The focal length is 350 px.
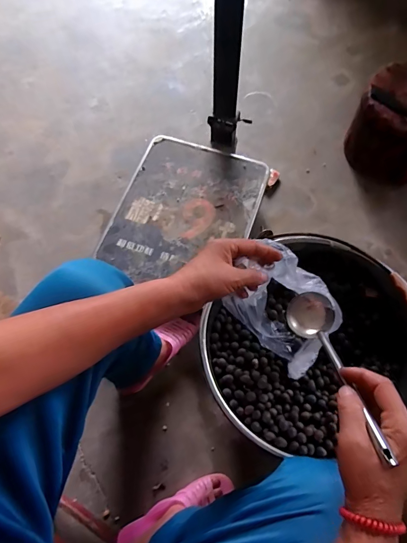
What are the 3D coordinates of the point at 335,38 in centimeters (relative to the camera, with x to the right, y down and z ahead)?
(44.5, -77.4, 122.3)

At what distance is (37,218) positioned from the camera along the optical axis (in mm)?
947

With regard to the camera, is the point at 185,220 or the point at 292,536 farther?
the point at 185,220

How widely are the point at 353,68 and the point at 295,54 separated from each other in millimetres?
203

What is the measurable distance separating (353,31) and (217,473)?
4.725 feet

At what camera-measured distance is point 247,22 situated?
1.29m

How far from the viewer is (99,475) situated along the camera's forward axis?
26.86 inches

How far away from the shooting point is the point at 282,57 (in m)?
1.24

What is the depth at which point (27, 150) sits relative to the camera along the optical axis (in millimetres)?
1048

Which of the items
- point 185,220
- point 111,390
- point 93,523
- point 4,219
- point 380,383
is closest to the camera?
point 380,383

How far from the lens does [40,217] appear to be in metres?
0.95

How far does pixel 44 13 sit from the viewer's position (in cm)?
129.8

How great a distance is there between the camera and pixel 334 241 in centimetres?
55.1

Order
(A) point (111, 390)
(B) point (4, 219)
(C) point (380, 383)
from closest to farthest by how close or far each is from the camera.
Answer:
(C) point (380, 383)
(A) point (111, 390)
(B) point (4, 219)

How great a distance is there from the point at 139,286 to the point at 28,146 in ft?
2.94

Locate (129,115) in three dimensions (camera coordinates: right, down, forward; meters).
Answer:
(-0.217, -0.460, 1.107)

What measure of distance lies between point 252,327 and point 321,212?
58.1cm

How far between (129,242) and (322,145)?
0.64 meters

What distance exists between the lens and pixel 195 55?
1.23 metres

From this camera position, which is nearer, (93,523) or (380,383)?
(380,383)

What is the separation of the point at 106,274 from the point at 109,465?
19.50 inches

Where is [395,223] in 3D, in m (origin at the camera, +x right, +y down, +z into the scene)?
(0.520, -0.128, 0.930)
